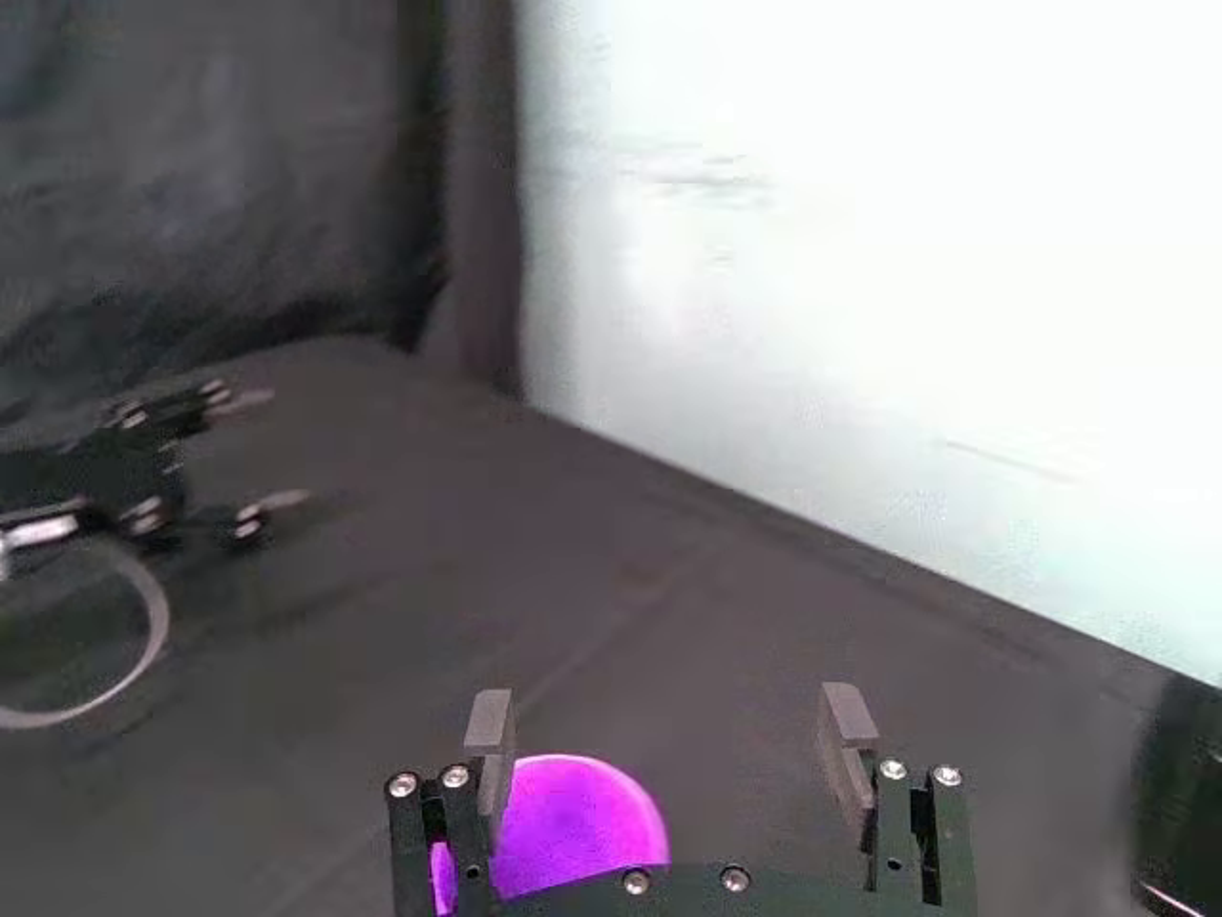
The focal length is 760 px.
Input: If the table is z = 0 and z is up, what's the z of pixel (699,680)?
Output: 0.0 cm
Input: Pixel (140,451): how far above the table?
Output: 12.8 cm
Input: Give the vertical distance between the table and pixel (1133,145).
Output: 22.0 cm
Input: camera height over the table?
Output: 30.0 cm
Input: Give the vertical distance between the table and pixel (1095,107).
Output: 24.3 cm
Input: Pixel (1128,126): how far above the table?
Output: 23.2 cm
